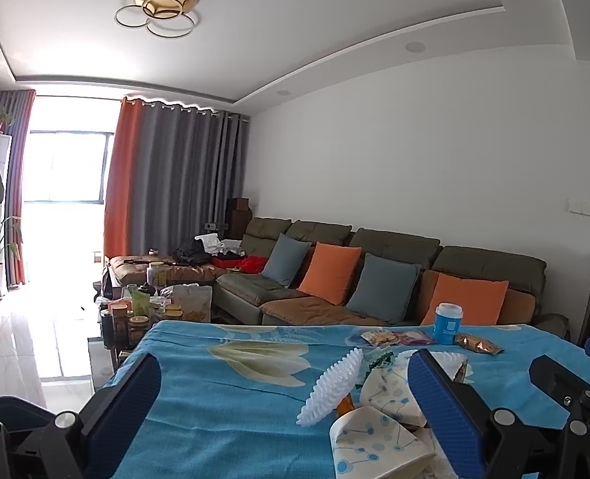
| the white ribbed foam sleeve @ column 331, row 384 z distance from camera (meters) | 0.3 |
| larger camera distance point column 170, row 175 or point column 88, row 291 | point column 170, row 175 |
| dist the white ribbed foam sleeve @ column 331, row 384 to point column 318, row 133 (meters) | 3.0 |
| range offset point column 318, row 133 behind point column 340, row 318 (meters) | 1.4 |
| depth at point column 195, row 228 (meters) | 3.8 |
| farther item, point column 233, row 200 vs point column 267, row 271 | point column 233, row 200 |
